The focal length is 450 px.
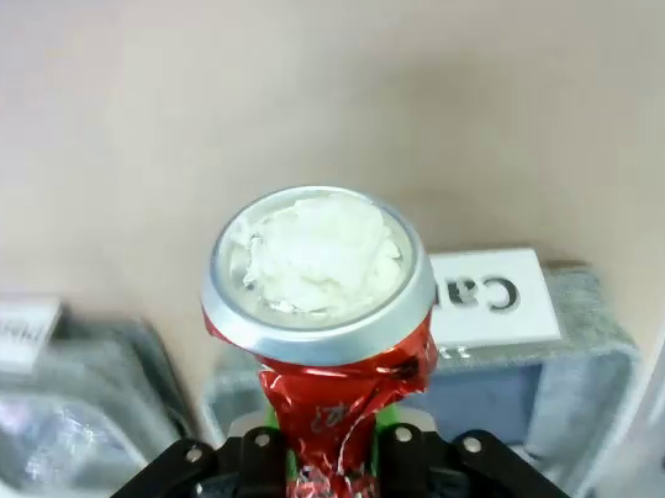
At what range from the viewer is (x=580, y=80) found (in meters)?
0.234

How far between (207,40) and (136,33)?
51 millimetres

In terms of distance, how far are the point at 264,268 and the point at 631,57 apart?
0.890 feet

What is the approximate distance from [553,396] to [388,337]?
1.046ft

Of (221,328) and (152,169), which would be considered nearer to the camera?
(221,328)

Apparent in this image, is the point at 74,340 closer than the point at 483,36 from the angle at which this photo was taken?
No

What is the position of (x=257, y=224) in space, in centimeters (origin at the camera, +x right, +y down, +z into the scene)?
(-1.7, -0.6, 10.1)

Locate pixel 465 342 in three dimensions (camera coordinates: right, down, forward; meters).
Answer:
(0.075, 0.052, 0.240)

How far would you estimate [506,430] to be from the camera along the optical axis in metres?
0.364

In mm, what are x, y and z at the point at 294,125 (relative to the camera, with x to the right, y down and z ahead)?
(-23, -77, 269)

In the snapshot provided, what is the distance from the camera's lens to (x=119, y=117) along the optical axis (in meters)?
0.274

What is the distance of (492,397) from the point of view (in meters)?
0.347

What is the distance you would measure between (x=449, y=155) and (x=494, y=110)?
0.040 meters

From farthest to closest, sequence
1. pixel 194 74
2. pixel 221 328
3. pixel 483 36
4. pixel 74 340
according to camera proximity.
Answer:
pixel 74 340 → pixel 194 74 → pixel 483 36 → pixel 221 328

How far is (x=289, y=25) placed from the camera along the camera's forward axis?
240 mm

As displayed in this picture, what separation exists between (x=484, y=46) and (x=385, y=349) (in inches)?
8.44

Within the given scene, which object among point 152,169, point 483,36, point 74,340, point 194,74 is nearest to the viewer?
point 483,36

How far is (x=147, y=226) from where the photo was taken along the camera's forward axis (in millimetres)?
312

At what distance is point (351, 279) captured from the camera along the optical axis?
9.2cm

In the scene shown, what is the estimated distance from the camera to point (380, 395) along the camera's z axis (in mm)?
101

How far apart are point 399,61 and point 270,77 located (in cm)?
7.7

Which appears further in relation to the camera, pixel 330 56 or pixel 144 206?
pixel 144 206

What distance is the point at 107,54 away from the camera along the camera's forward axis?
0.831 ft
